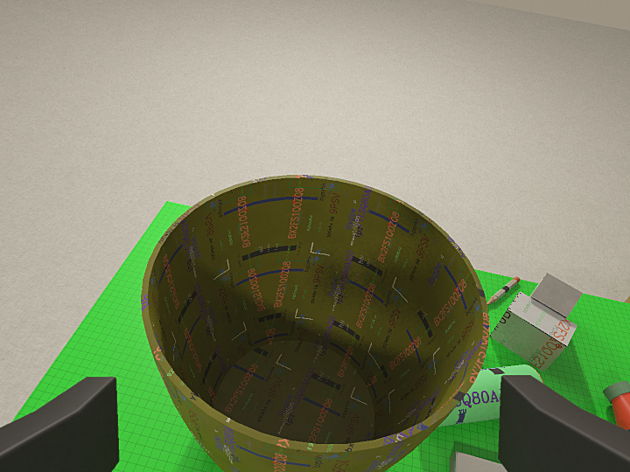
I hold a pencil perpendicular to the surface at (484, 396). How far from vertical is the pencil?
28°.
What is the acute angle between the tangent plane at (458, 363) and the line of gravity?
5°.
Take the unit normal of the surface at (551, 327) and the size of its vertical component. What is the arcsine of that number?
90°.
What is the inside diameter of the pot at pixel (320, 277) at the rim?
24.3 centimeters.
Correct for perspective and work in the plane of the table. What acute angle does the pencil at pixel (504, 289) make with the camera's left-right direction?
41°.
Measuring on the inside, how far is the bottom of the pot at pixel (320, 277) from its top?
21.8 centimeters.
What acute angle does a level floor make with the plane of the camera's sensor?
46°.
